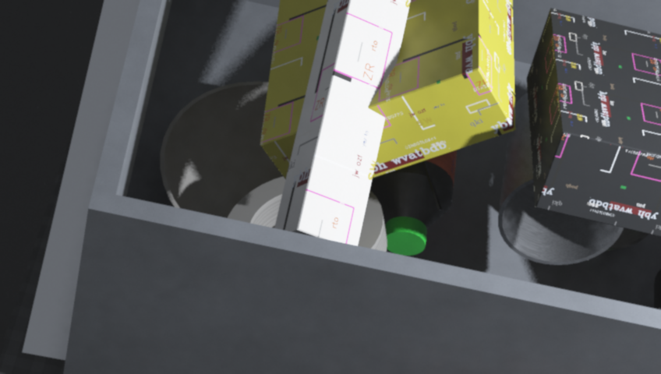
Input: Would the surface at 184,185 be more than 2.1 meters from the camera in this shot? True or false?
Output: false
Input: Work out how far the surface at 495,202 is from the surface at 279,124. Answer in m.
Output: 0.26 meters or so.
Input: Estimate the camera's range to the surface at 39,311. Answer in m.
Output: I'd estimate 1.20 meters.
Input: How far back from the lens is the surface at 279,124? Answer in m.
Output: Close to 1.14 meters.
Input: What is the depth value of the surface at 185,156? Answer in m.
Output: Estimated at 1.28 meters.
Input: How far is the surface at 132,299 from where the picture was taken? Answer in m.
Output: It's roughly 1.07 meters from the lens.
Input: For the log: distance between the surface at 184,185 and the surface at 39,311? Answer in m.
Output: ~0.15 meters
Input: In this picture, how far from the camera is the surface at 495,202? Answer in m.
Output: 1.33 meters, roughly.
